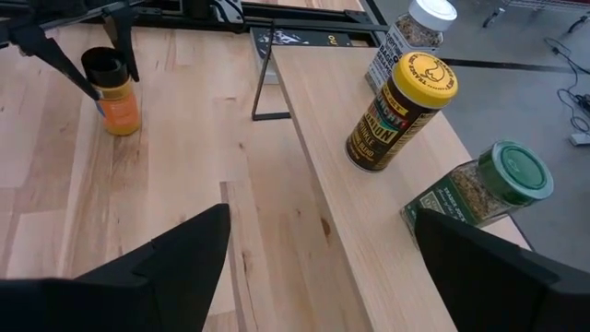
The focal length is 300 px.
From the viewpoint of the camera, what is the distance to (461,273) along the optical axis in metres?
0.082

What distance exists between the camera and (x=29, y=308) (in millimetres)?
36

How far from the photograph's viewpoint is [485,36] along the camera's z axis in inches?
96.82

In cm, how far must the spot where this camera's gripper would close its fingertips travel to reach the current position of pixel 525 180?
15.5

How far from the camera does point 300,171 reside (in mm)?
457

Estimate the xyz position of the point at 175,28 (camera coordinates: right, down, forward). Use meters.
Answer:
(-0.225, -0.262, 0.554)

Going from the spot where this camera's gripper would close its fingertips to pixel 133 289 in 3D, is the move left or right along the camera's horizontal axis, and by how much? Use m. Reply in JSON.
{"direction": "left", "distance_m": 0.040}

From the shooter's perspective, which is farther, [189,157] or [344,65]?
[189,157]

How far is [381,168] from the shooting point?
295mm

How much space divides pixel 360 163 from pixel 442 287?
0.679 feet

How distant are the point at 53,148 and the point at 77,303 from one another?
448 millimetres

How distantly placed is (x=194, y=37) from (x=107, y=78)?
0.862ft

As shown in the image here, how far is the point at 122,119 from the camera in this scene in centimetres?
38.9

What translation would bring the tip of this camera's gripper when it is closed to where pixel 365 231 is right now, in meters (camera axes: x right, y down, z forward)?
(0.050, 0.037, 0.154)

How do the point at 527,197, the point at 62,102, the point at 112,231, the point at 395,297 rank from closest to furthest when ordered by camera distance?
the point at 527,197 < the point at 395,297 < the point at 112,231 < the point at 62,102

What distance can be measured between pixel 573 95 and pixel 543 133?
0.736 metres

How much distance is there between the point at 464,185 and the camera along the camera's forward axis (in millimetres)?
212

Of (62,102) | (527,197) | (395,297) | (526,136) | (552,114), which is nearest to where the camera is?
(527,197)

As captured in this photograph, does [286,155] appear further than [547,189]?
Yes

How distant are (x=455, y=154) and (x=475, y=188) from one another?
0.506ft

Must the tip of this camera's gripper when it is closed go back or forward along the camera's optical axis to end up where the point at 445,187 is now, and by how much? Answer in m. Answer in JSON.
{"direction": "forward", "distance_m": 0.117}

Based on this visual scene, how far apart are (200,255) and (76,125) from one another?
1.435 ft

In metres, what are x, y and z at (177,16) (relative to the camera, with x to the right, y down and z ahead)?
(-0.220, -0.282, 0.549)

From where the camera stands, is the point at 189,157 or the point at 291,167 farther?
the point at 291,167

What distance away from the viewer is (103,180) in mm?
379

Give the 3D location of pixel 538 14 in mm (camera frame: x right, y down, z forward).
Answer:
(2415, -1535, 2953)

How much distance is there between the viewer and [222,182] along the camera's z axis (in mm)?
418
